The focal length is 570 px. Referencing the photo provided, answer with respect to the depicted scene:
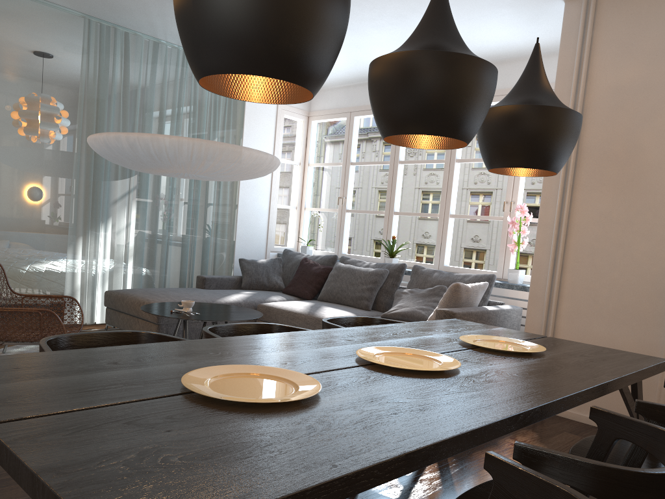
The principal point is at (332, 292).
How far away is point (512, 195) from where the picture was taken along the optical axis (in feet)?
16.9

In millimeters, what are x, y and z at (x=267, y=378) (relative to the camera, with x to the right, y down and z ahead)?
(-179, 235, 1576)

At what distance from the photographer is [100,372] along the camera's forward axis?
1.49 metres

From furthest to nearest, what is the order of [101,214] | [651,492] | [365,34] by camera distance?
1. [101,214]
2. [365,34]
3. [651,492]

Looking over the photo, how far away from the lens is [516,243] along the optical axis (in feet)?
16.4

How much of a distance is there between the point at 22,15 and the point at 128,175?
4.91ft

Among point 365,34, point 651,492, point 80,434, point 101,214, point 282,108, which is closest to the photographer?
point 80,434

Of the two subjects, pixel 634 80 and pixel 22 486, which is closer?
pixel 22 486

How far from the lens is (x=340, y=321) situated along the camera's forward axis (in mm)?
2949

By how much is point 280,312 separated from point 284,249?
1.55 metres

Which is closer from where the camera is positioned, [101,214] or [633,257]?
[633,257]

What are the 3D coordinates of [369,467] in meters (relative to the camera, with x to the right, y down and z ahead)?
(0.07, 0.31, 1.04)

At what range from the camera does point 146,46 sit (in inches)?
212

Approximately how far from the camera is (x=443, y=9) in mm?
1791

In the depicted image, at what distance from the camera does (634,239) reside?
3.58 m

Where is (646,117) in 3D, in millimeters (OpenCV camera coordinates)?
(1926, -1072, 3523)

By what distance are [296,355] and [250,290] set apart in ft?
13.4

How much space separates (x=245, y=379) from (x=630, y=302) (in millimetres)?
2945

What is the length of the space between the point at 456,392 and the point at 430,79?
2.95ft

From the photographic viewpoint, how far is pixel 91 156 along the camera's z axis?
5.16 meters

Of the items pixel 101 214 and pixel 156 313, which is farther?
pixel 101 214

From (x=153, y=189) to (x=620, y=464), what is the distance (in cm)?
492

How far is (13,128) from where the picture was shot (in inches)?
184
